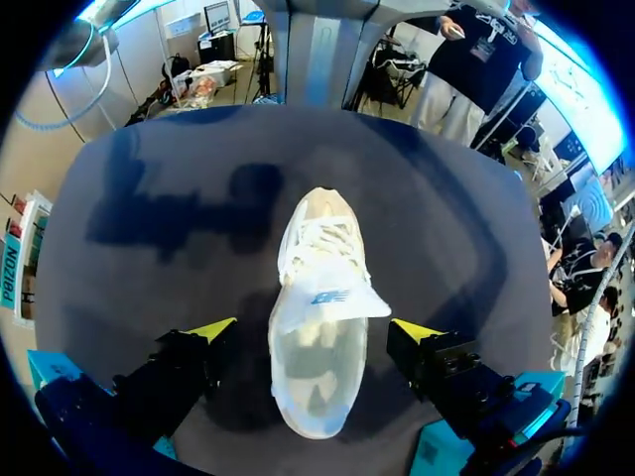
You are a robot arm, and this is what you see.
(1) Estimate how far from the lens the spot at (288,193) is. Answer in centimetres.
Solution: 31.9 centimetres.
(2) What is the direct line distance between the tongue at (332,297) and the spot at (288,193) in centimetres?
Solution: 23.0 centimetres.
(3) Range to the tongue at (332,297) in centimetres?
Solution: 12.4 centimetres.
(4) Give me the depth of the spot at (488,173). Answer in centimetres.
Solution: 43.2 centimetres.
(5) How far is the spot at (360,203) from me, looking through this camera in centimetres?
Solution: 32.8 centimetres.
